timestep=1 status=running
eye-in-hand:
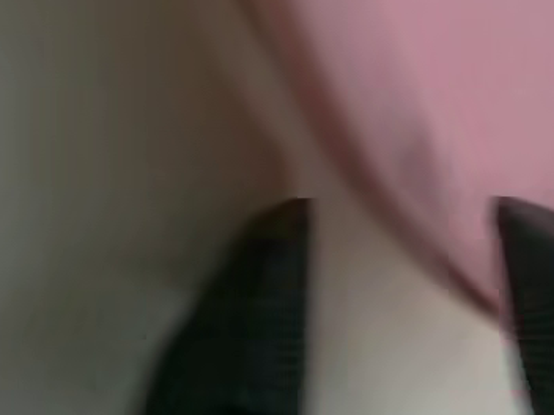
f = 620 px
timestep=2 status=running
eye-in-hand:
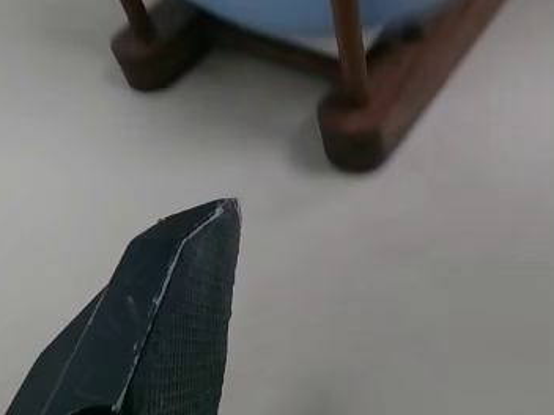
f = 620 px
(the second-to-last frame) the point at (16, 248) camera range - 8 cm
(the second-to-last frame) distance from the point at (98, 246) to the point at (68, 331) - 1 cm
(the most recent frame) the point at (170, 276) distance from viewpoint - 7 cm
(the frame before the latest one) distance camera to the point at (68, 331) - 8 cm
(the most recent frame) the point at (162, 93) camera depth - 23 cm
